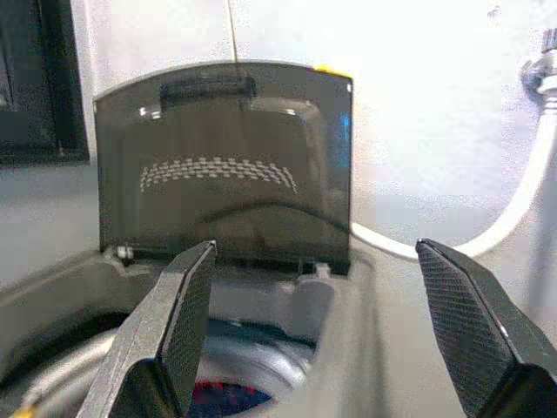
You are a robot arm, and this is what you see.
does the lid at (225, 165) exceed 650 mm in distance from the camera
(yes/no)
no
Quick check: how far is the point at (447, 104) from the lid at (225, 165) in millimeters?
Estimated: 335 mm.
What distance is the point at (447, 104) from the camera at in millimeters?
Around 514 mm.
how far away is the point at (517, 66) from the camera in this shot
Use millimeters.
It's about 479 mm away.
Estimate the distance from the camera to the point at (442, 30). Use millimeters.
About 514 mm.
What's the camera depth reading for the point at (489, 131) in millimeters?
496 mm or so.
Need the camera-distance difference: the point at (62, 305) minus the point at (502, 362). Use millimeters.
429 mm more distance.
